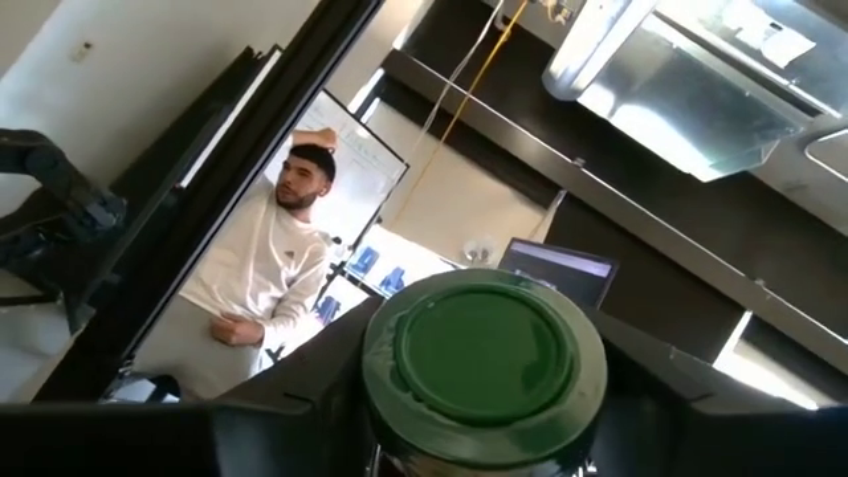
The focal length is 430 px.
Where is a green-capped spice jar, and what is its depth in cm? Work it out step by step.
Location: (484, 359)
Endpoints: (363, 372), (606, 372)
Size in pixels = 606 - 363 = 243 px
Real size ~ 4.1 cm
Distance = focal length * real size / size in pixels = 430 * 4.1 / 243 = 7.3 cm
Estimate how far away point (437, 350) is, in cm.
7.7
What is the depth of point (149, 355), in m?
1.111
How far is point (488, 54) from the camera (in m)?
2.865
